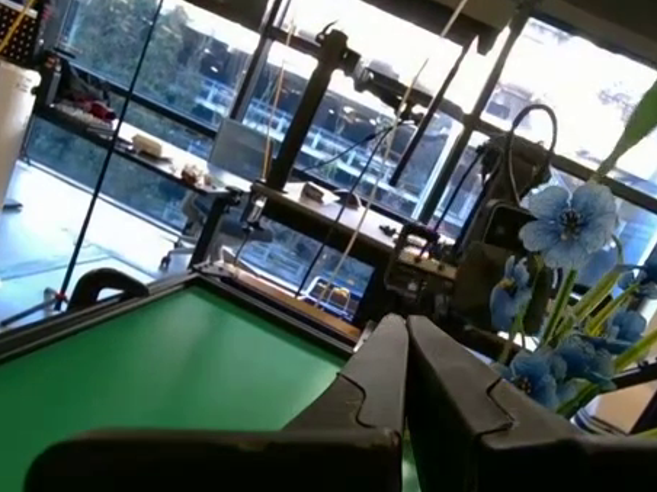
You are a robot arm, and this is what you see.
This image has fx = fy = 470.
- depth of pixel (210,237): 2.4 m
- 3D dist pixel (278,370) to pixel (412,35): 2.9 m
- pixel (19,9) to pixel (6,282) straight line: 1.2 m
